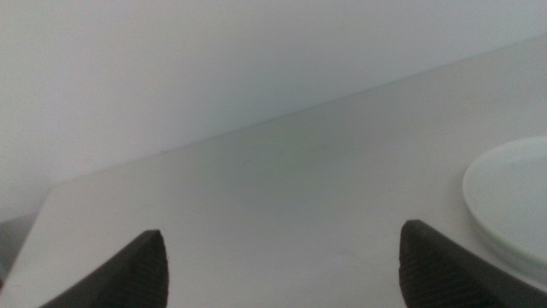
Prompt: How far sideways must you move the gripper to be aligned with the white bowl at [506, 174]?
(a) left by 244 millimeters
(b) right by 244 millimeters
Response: b

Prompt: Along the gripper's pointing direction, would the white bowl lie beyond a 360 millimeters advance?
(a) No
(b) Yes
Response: a

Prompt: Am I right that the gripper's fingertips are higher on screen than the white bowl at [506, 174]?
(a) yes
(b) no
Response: b

